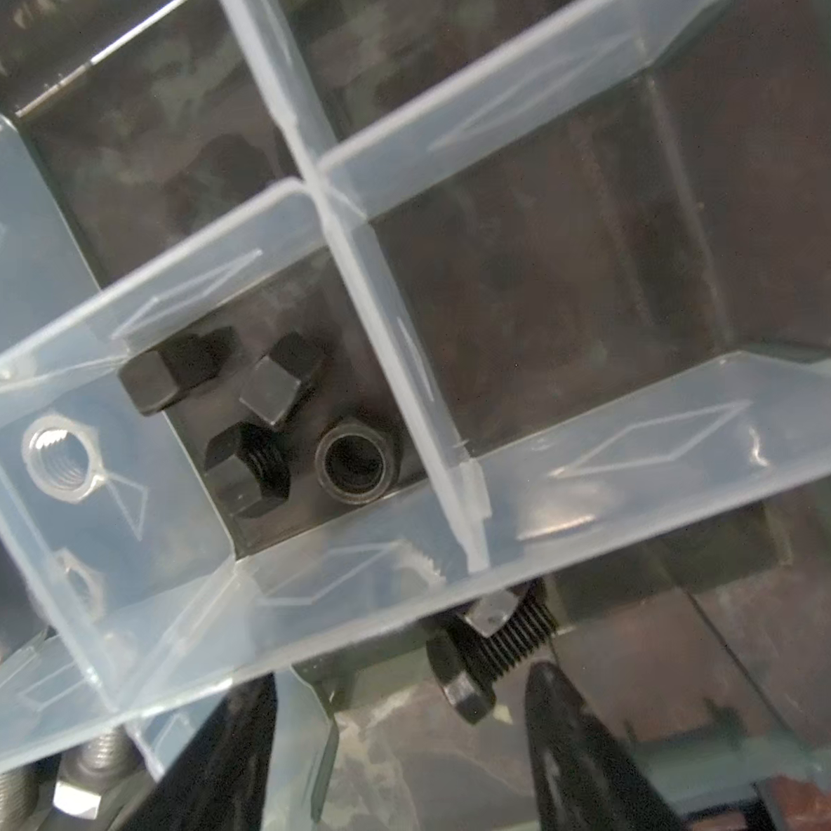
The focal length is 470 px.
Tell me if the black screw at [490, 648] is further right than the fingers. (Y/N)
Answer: Y.
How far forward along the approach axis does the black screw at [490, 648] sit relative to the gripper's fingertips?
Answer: 2.4 centimetres.
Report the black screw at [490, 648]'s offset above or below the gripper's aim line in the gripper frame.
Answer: 2.1 centimetres down.
